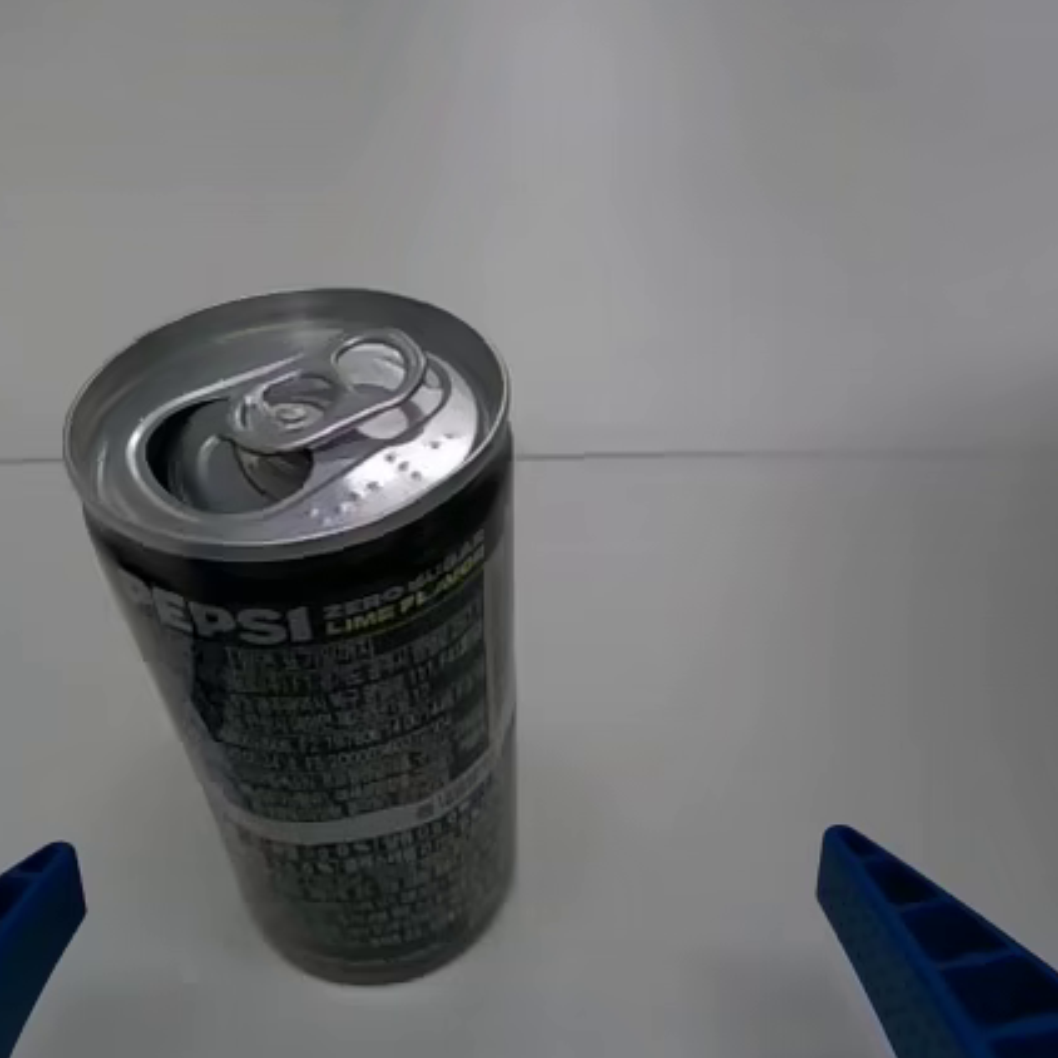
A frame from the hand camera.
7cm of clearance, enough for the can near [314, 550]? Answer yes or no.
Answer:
Yes
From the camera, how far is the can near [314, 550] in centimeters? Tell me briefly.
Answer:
Its depth is about 10.3cm.
